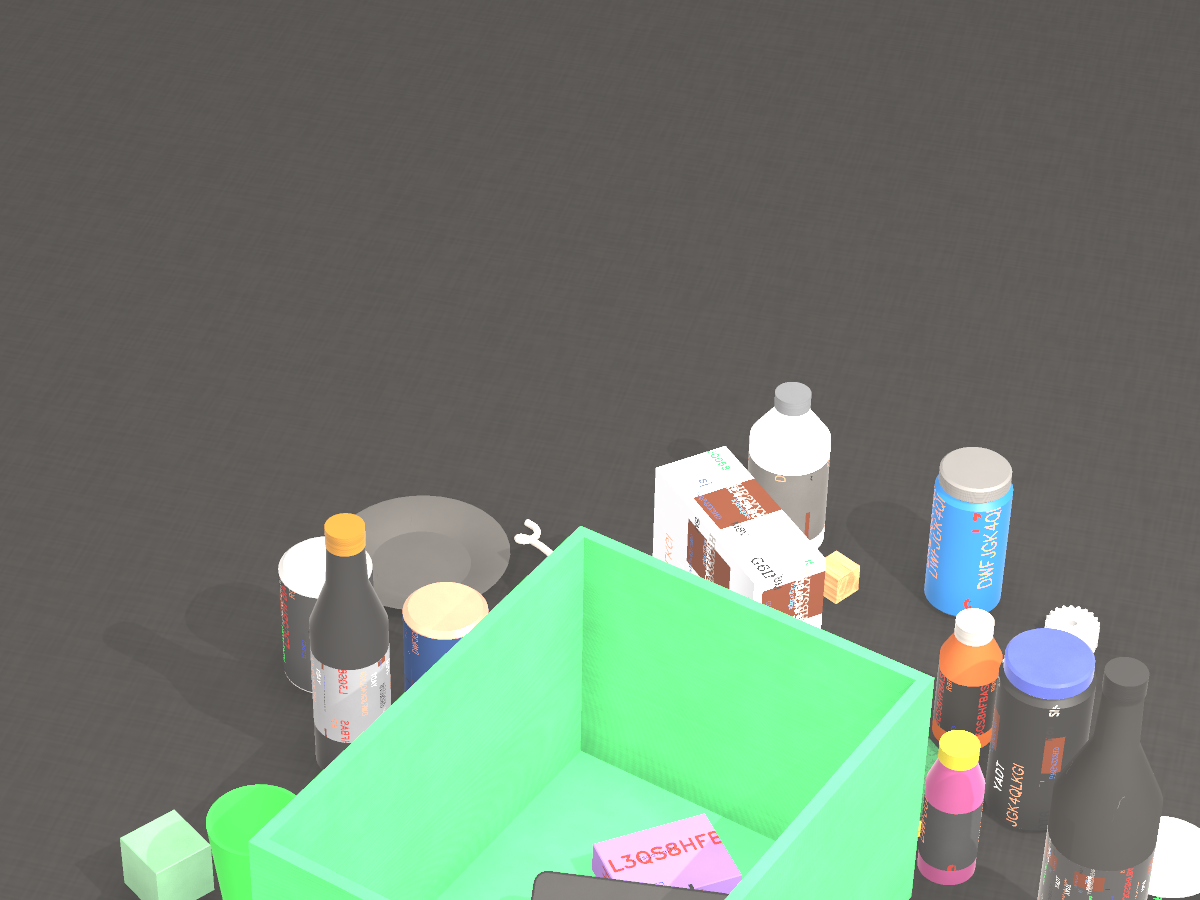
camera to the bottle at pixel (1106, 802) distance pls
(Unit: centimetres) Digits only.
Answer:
225
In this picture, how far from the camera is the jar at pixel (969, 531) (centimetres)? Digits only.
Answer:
265
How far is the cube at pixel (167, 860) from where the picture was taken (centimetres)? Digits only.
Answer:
241
